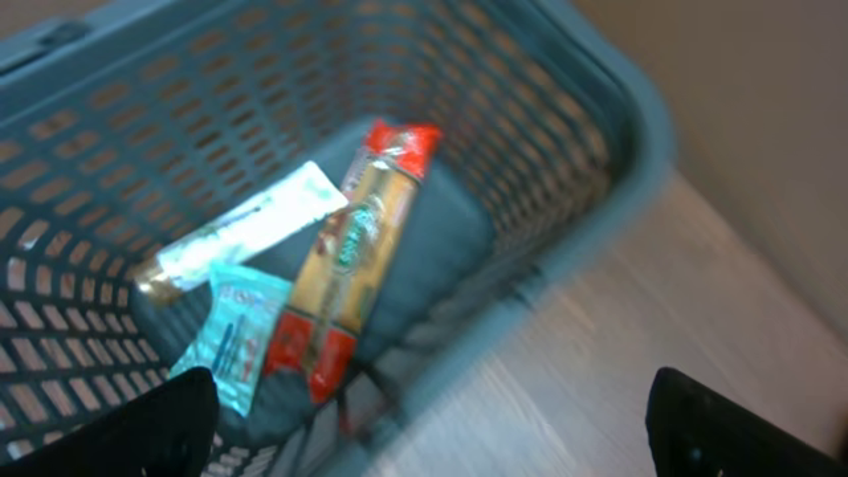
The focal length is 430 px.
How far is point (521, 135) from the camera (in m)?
0.375
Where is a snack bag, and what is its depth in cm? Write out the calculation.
Position in the image: (339, 278)
Edge pixels: (302, 370), (402, 128)
Size in the image = sqrt((402 - 302)**2 + (370 - 128)**2) = 262 px
Real size ~ 27.5 cm
Distance from the camera = focal length * real size / size in the image = 430 * 27.5 / 262 = 45.1 cm
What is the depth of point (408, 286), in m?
0.476
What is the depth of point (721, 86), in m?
0.526
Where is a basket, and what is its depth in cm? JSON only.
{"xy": [175, 98], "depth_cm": 31.7}
